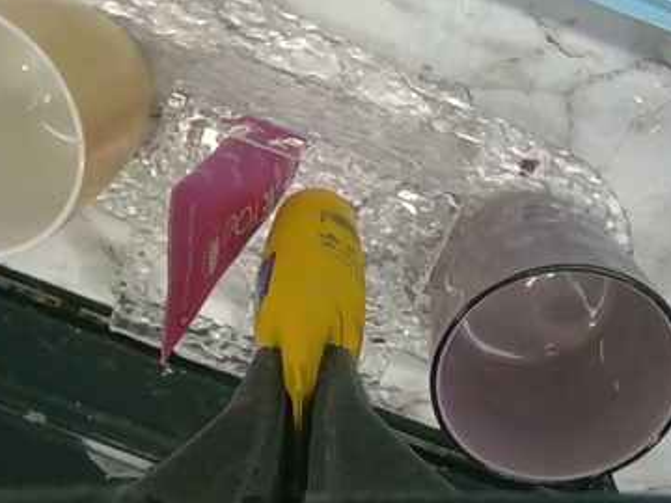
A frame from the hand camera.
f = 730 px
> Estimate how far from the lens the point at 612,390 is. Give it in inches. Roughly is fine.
11
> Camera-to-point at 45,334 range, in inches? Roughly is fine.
15
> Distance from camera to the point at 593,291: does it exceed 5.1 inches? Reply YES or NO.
YES
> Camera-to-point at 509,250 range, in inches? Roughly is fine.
10
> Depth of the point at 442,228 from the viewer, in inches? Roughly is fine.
13
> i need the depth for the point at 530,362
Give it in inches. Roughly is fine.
13
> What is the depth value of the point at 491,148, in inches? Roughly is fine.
12
